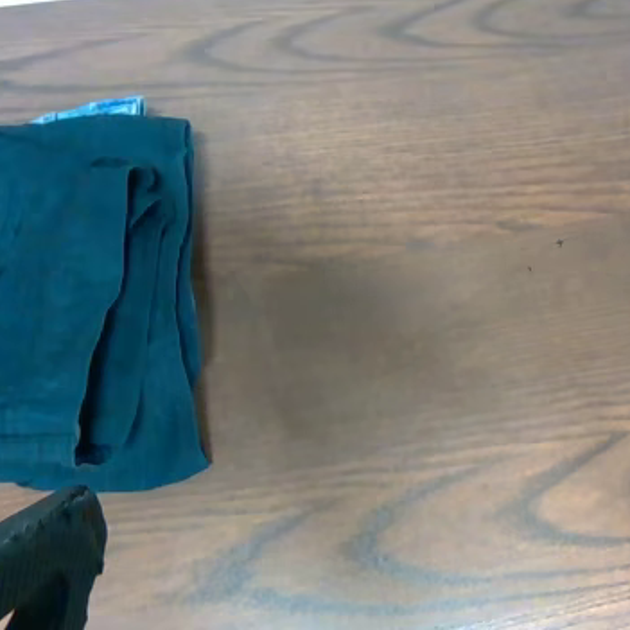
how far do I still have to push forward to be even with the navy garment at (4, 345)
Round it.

24 centimeters

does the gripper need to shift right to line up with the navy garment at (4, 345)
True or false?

False

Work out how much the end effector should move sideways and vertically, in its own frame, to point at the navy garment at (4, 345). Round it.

23 centimeters left / 11 centimeters down

